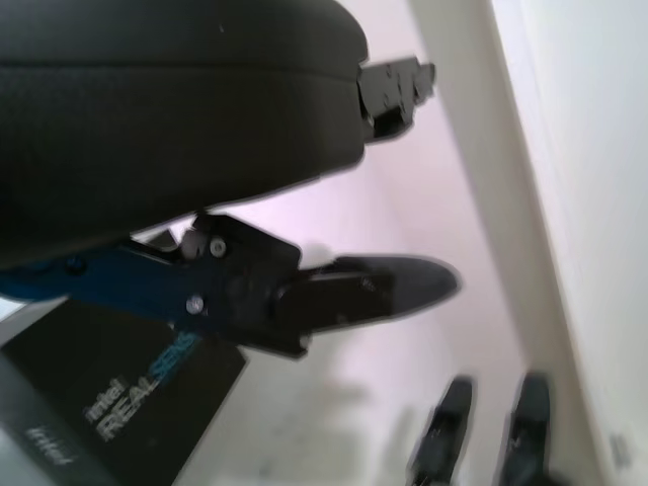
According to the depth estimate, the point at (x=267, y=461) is 0.30 meters from the camera.
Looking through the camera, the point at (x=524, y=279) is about 0.50 meters away.
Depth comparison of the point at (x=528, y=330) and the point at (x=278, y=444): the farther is the point at (x=528, y=330).
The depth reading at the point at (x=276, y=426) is 0.32 meters.
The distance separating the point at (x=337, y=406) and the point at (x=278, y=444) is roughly 0.11 meters.
